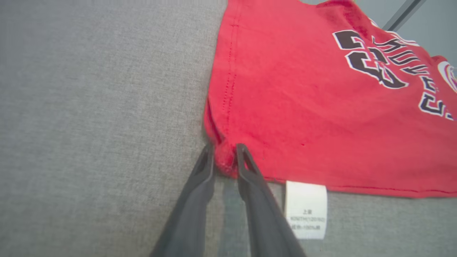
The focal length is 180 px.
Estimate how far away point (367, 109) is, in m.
0.146
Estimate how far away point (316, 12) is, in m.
0.243
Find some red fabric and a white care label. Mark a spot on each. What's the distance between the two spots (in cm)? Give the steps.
Red fabric: pixel (341, 122), depth ≈ 13.4 cm
White care label: pixel (305, 195), depth ≈ 10.3 cm
Difference across the image ≈ 6.1 cm
Depth difference = 13.4 − 10.3 = 3.1 cm
Straight-line distance = √(difference across the image² + depth difference²) = √(6.1² + 3.1²) = 6.8 cm
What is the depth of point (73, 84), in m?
0.110
